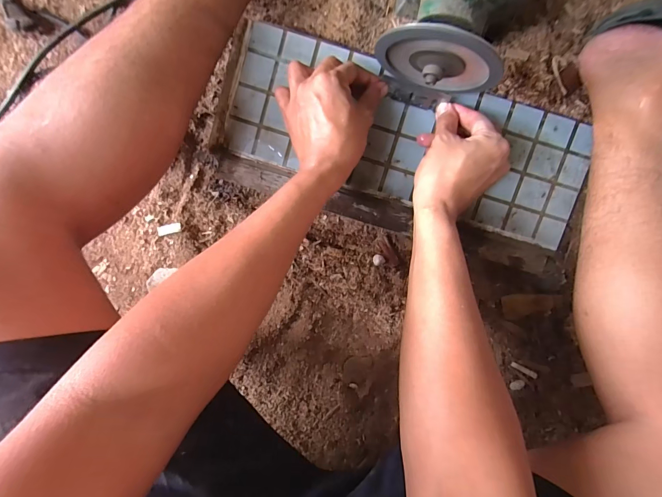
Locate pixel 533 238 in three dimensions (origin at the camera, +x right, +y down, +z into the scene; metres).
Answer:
(0.257, -0.013, 0.437)

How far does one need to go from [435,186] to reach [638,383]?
260 mm

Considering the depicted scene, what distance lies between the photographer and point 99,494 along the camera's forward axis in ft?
0.590

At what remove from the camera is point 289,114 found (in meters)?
0.379

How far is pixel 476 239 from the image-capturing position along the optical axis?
1.441 feet

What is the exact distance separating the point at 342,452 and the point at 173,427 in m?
0.369

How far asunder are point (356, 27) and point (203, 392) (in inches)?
16.90

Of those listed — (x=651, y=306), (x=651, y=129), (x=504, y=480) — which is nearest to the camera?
(x=504, y=480)

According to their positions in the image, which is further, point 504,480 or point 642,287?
point 642,287

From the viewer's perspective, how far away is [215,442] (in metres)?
0.344

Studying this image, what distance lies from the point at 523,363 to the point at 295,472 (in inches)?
13.16

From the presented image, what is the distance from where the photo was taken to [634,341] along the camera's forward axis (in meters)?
0.324

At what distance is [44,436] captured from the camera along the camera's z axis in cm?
18.0

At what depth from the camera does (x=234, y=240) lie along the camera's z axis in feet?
0.929

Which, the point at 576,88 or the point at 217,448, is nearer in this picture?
the point at 217,448

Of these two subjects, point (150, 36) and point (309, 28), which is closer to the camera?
point (150, 36)

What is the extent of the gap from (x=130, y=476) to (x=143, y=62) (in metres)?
0.329

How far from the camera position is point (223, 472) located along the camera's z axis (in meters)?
0.326

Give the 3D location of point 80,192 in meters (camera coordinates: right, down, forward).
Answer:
(-0.217, -0.048, 0.298)

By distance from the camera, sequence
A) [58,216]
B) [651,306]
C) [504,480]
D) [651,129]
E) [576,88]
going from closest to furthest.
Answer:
1. [504,480]
2. [58,216]
3. [651,306]
4. [651,129]
5. [576,88]

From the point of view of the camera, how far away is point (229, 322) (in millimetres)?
259

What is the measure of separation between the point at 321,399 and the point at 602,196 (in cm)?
43.9

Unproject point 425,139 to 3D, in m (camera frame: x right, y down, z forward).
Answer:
(0.112, -0.128, 0.406)
